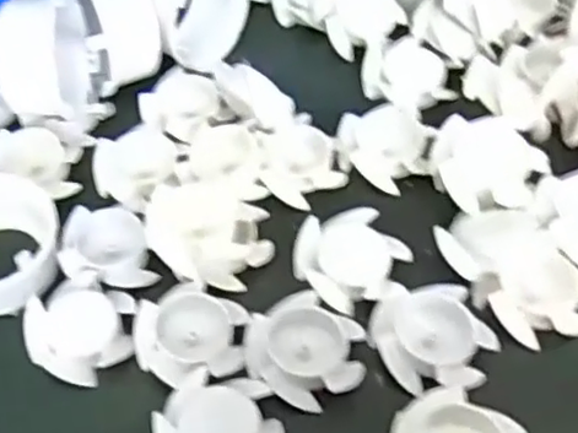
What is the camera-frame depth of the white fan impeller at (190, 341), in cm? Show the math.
Edge pixels: (133, 319), (248, 319)
Real size across the view ~ 4.2 cm
Size in the image = 248 - 133 = 115 px
Focal length ~ 790 px
Distance from the camera = focal length * real size / size in the image = 790 * 4.2 / 115 = 28.9 cm
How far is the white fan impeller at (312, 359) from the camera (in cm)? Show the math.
Edge pixels: (253, 315), (355, 388)
Real size across the view ~ 4.5 cm
Size in the image = sqrt((355 - 253)**2 + (388 - 315)**2) = 125 px
Distance from the camera = focal length * real size / size in the image = 790 * 4.5 / 125 = 28.4 cm
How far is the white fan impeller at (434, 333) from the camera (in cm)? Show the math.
Edge pixels: (369, 341), (499, 341)
Real size across the view ~ 4.6 cm
Size in the image = 499 - 369 = 130 px
Distance from the camera = focal length * real size / size in the image = 790 * 4.6 / 130 = 28.0 cm
